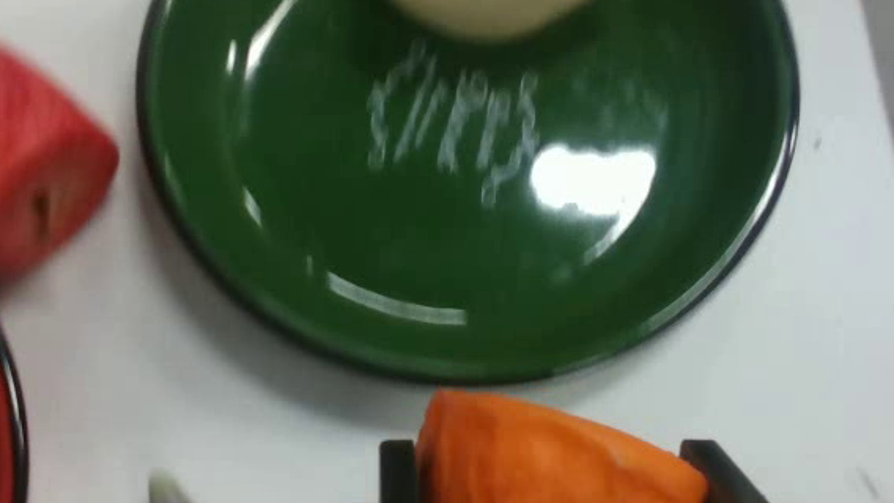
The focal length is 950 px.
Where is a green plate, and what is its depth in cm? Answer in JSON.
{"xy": [444, 212], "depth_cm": 35.1}
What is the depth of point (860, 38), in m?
0.37
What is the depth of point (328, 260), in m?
0.35
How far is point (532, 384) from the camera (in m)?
0.34
